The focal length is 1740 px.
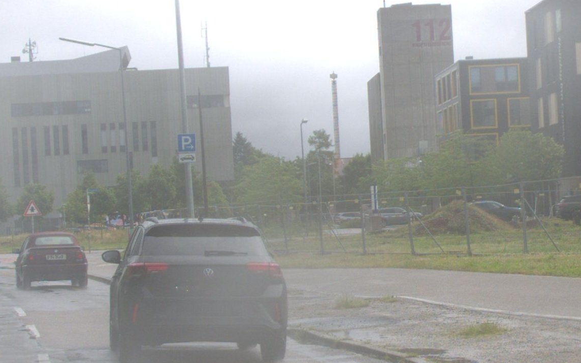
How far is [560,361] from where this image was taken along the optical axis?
669 inches

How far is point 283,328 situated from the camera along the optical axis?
17497mm

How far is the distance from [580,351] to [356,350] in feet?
11.4

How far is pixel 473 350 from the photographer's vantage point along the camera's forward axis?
19.3 metres

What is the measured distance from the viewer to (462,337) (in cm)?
2089

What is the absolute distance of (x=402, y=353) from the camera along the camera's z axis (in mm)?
19115

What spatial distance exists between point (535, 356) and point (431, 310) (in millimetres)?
8157

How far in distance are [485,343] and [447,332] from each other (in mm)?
2099

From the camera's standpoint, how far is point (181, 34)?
129 feet

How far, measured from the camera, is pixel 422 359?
1817 centimetres

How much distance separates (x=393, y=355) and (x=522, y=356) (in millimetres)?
1665

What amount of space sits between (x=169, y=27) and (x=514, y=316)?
17.5m

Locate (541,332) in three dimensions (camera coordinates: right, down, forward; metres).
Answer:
(2.98, 1.79, 20.58)

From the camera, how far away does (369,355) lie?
791 inches

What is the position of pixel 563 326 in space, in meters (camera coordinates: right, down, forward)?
(3.30, 1.74, 20.91)

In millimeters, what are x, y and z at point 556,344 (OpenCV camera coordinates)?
(2912, 1777, 18989)

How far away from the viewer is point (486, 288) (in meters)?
29.4
